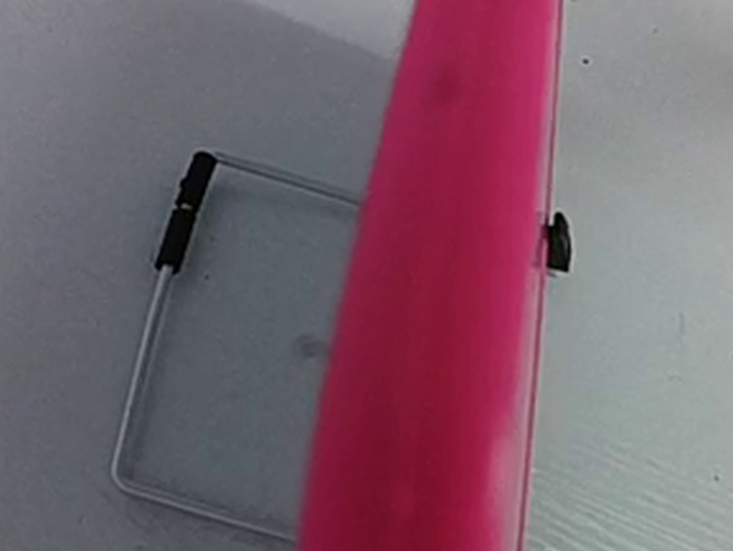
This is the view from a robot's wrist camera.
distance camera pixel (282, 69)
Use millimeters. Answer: 421
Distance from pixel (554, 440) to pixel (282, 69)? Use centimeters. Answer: 22.0
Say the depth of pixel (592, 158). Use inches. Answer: 17.5
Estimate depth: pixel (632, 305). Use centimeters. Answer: 39.7
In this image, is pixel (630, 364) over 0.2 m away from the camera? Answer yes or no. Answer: yes
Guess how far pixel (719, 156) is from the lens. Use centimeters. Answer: 47.8
